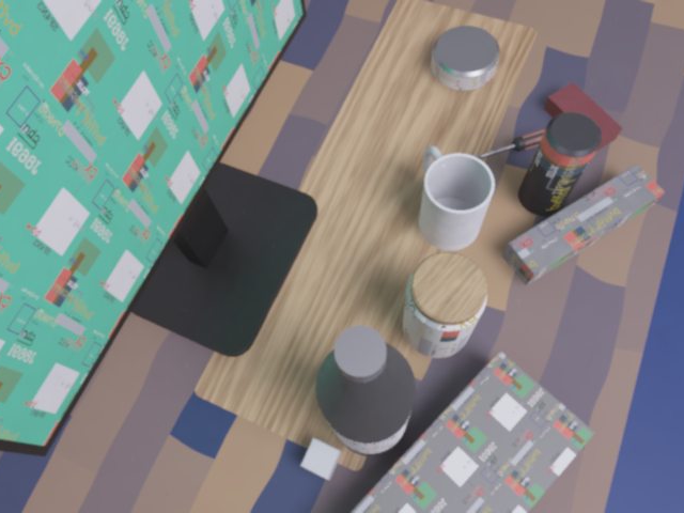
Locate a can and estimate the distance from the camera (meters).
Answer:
(465, 58), 0.739 meters

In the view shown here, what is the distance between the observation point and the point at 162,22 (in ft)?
1.390

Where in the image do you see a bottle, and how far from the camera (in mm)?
(366, 391), 368 mm

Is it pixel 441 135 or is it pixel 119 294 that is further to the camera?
pixel 441 135

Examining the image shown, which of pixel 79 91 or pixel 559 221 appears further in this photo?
pixel 559 221

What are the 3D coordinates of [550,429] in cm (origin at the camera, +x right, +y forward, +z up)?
(19.6, 54.8, -16.2)

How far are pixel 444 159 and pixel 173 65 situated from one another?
0.296m

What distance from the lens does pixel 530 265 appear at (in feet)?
2.043

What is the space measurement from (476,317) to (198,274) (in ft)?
1.079

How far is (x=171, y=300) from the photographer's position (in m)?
0.662

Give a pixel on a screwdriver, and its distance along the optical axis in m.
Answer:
(518, 143), 0.706 m

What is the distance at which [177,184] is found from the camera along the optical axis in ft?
1.724

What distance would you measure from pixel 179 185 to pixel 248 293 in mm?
176

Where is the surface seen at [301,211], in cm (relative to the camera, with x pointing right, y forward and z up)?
(-4.9, 69.7, 5.5)

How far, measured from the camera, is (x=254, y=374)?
633mm

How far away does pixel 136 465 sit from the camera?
1.977ft

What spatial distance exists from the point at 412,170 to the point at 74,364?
0.445 m

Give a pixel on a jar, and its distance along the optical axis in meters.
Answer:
(444,304), 0.511 meters

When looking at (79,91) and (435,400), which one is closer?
(79,91)

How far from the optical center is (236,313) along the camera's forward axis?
65.1cm

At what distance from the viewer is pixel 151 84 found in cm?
43.7
